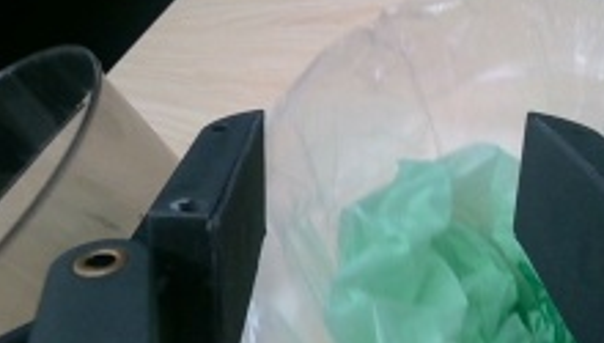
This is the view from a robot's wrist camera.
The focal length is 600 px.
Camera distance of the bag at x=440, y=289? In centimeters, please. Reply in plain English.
The camera sees the bag at x=440, y=289 at a depth of 19.2 centimeters.

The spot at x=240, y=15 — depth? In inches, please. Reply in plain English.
The z-distance from the camera to the spot at x=240, y=15 is 23.0 inches.

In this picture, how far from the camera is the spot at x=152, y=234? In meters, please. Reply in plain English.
The spot at x=152, y=234 sits 0.074 meters from the camera.

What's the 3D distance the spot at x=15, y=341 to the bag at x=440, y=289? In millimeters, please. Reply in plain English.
The estimated distance from the bag at x=440, y=289 to the spot at x=15, y=341 is 146 millimeters.

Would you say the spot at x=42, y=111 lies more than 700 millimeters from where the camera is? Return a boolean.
False

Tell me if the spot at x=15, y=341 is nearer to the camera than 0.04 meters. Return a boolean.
False

